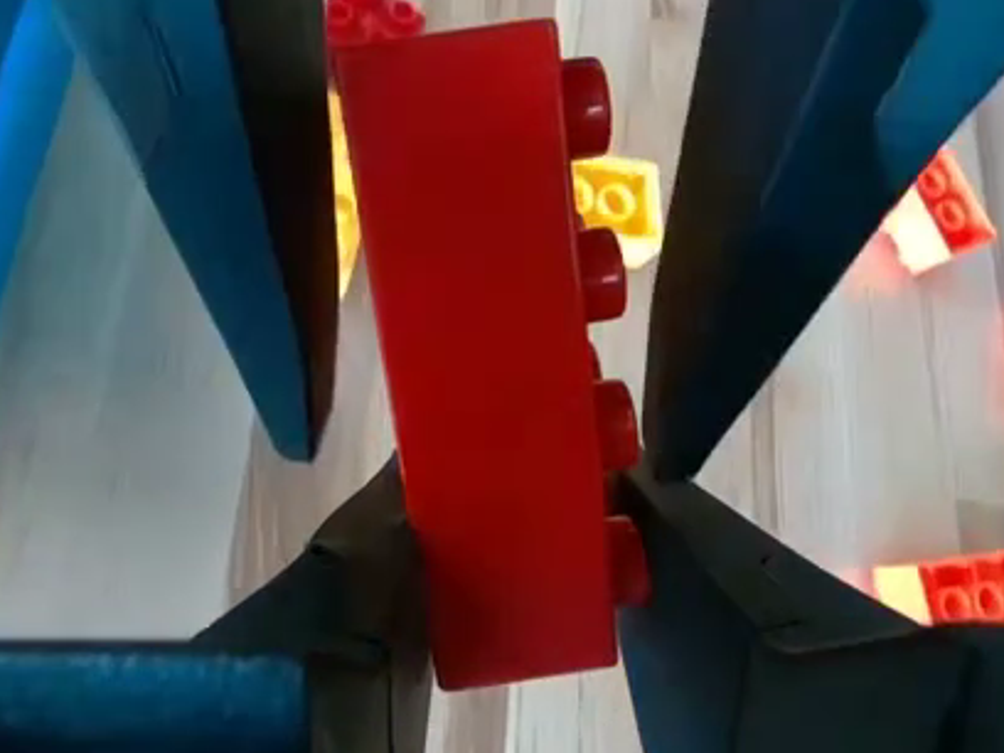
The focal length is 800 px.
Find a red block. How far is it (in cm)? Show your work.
Location: (476, 116)
Opposite edges: (463, 34), (568, 670)
Size in the image = sqrt((568 - 463)**2 + (670 - 34)**2) = 645 px
Actual size ~ 6.7 cm
Distance = focal length * actual size / size in the image = 800 * 6.7 / 645 = 8.3 cm
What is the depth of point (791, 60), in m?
0.062
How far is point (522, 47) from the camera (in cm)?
7.6
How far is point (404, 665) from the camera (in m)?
0.073
